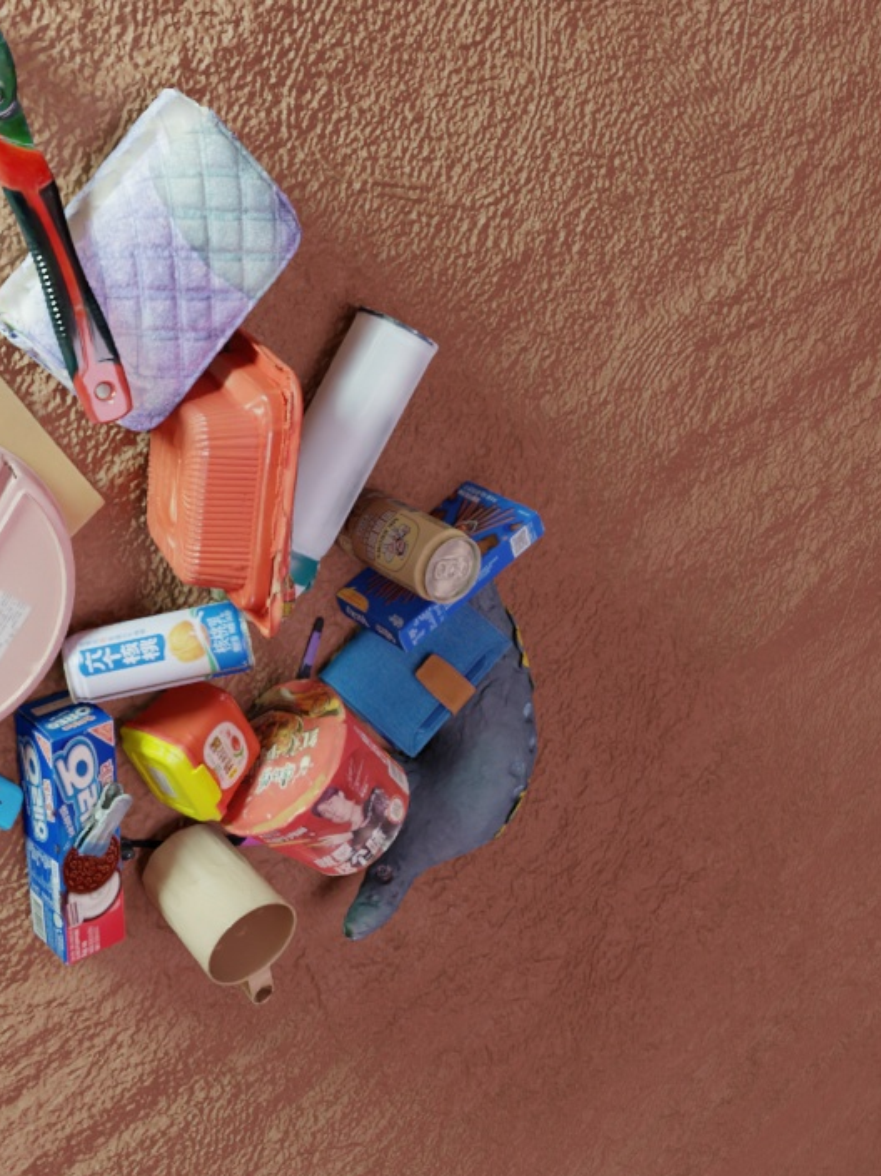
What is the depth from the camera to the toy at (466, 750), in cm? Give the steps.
Opposite edges: (498, 588), (354, 940)
Real size across the line of sight: about 33.4 cm
Size in the image = sqrt((498 - 354)^2 + (940 - 588)^2) = 380 px
Focal length: about 1530 px
Distance from the camera = focal length * real size / size in the image = 1530 * 33.4 / 380 = 134.5 cm
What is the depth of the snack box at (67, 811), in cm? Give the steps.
Opposite edges: (63, 692), (84, 958)
Real size across the line of sight: about 20.2 cm
Size in the image = sqrt((84 - 63)^2 + (958 - 692)^2) = 267 px
Distance from the camera = focal length * real size / size in the image = 1530 * 20.2 / 267 = 115.8 cm
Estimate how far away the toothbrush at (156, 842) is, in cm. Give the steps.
Opposite edges: (121, 850), (244, 837)
Real size across the line of sight: about 10.1 cm
Size in the image = sqrt((244 - 121)^2 + (850 - 837)^2) = 124 px
Distance from the camera = focal length * real size / size in the image = 1530 * 10.1 / 124 = 124.6 cm
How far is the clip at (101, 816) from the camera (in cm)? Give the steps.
Opposite edges: (119, 786), (83, 855)
Real size across the line of sight: about 5.7 cm
Size in the image = sqrt((119 - 83)^2 + (855 - 786)^2) = 78 px
Distance from the camera = focal length * real size / size in the image = 1530 * 5.7 / 78 = 111.8 cm
